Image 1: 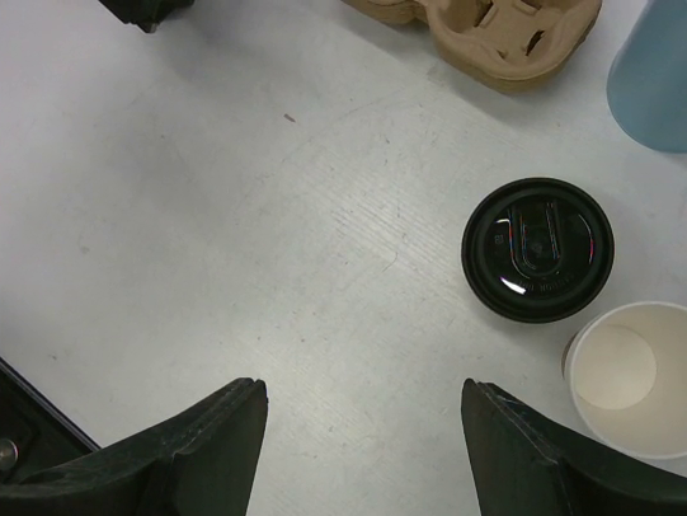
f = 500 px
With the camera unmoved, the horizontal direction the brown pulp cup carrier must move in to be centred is left.
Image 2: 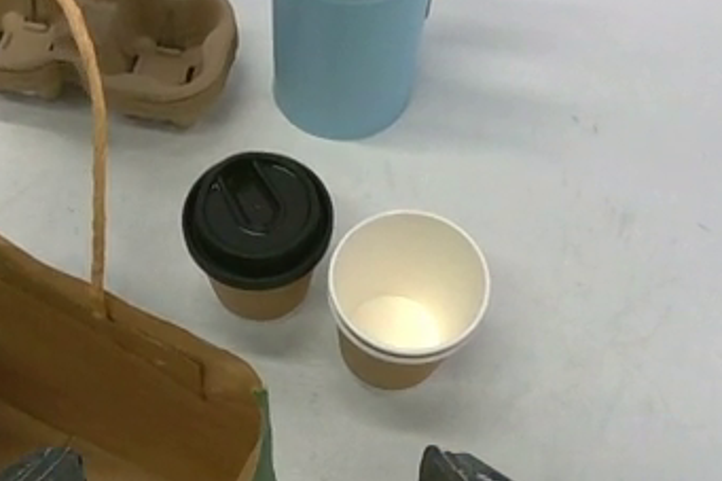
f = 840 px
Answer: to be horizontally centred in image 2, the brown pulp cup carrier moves right.
